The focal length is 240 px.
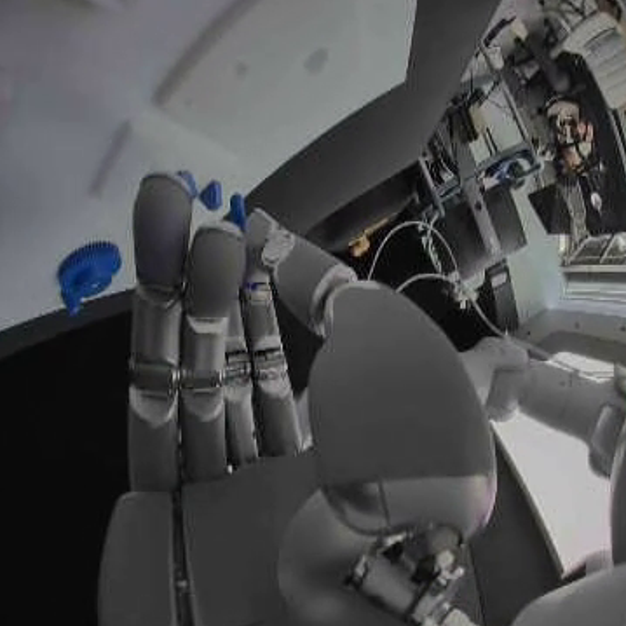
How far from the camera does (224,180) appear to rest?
198 mm

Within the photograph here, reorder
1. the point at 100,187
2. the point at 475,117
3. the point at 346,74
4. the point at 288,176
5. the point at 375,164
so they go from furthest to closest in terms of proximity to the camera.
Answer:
the point at 475,117, the point at 375,164, the point at 288,176, the point at 346,74, the point at 100,187

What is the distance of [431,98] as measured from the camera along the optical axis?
24.5cm

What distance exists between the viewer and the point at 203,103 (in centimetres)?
10.6

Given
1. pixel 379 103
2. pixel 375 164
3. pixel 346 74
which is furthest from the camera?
pixel 375 164

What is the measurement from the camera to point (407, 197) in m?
1.237

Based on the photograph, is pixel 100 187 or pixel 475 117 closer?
pixel 100 187

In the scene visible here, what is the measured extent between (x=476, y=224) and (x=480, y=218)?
0.039 meters

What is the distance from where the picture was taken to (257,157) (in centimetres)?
19.7

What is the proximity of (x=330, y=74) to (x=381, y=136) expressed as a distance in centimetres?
19.8

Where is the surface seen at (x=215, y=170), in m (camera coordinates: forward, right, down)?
(0.175, -0.082, -0.098)

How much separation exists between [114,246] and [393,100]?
12.32 inches

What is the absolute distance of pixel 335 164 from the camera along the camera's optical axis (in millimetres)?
325

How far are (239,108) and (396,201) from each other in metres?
1.295

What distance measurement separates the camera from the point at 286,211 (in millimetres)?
411

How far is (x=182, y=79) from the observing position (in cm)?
8.4

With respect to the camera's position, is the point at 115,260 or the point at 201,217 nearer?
the point at 115,260

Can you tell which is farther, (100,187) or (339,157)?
(339,157)

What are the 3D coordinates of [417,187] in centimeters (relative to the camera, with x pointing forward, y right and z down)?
(120.1, 60.2, -57.3)

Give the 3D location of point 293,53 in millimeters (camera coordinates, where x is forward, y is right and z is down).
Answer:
(105, -9, -122)

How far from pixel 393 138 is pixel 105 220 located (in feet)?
1.274

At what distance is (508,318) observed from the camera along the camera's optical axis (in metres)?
2.635

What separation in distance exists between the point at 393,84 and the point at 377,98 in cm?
2.2
